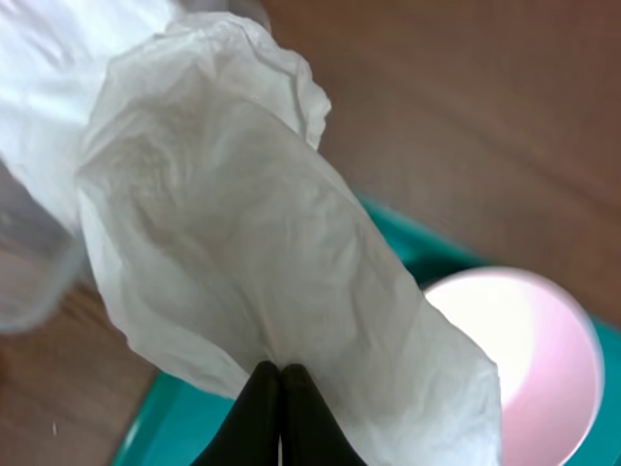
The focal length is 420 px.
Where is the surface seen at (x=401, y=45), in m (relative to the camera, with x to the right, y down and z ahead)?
(0.054, -0.112, 0.255)

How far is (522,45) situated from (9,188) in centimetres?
31.9

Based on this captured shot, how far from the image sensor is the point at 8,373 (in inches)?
9.87

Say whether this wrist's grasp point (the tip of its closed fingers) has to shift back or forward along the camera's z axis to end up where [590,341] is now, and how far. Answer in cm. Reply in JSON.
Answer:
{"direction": "forward", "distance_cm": 12.6}

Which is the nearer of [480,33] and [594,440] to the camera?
[480,33]

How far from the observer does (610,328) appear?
27.1cm

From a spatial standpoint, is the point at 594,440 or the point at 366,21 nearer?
the point at 366,21

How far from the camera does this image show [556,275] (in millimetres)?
275

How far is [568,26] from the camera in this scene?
0.858 ft

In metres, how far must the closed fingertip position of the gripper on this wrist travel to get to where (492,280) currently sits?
0.163

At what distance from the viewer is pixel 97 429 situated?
0.258 metres

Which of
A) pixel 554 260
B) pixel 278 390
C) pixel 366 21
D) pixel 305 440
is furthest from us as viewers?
pixel 554 260

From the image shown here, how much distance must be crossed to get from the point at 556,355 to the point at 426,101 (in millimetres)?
161

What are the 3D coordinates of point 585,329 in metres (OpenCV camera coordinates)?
(0.139, 0.049, 0.221)

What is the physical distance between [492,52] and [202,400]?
0.278m

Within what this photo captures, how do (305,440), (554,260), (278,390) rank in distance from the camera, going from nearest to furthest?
(305,440)
(278,390)
(554,260)

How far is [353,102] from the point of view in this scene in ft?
0.837

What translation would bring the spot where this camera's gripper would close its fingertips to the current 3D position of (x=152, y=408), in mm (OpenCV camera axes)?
(-91, 74, 158)

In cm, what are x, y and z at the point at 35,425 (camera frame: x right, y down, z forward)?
(-17.6, 12.3, 25.5)

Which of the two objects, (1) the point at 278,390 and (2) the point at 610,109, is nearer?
(1) the point at 278,390

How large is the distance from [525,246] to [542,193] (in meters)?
0.034

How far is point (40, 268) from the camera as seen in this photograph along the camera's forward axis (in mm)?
247

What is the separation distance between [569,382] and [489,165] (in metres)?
0.129

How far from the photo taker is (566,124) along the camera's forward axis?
267mm

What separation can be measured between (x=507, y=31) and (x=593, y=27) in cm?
5.2

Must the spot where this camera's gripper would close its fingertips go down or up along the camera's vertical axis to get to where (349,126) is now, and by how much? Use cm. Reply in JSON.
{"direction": "up", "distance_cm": 9.8}

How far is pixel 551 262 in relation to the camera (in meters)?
0.274
